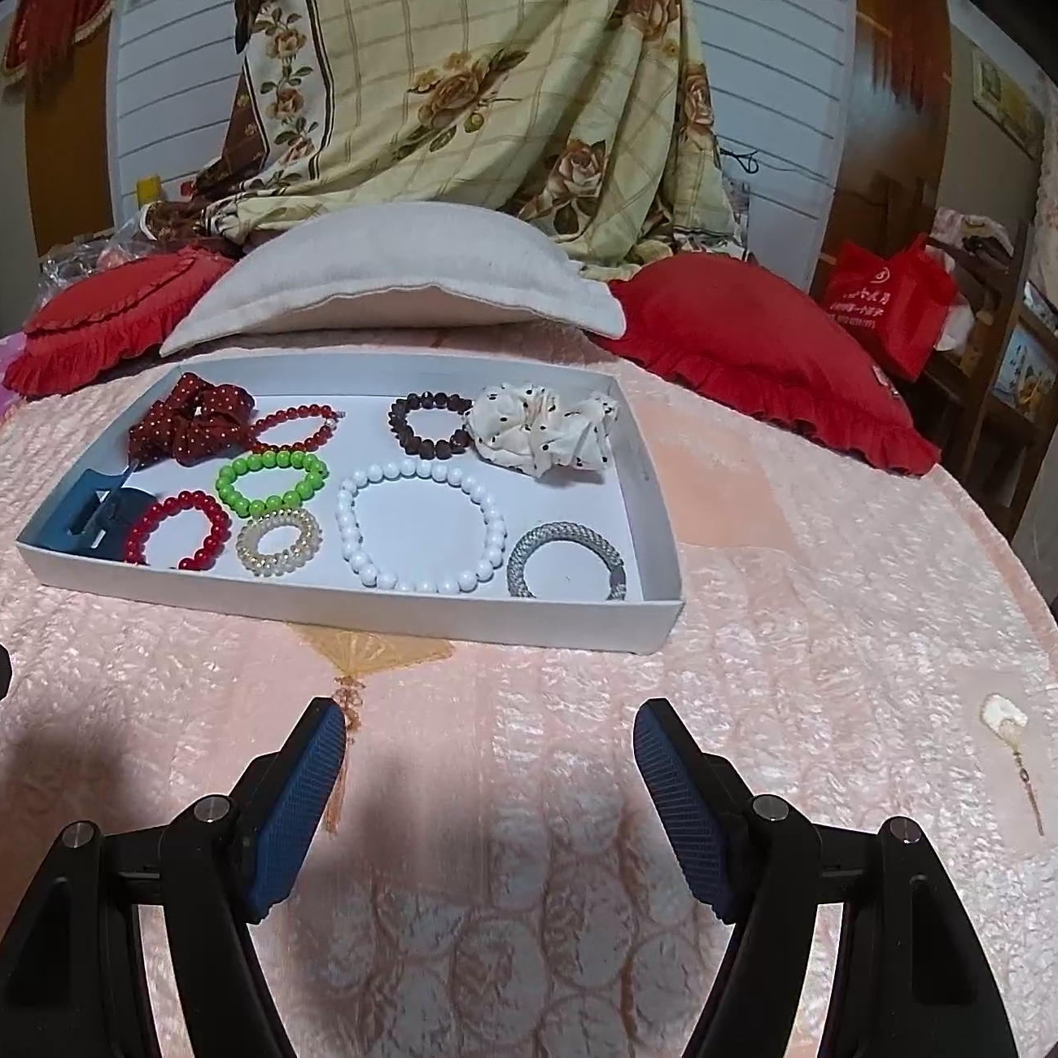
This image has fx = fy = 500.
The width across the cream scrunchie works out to 8 cm.
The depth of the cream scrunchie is 27 cm.
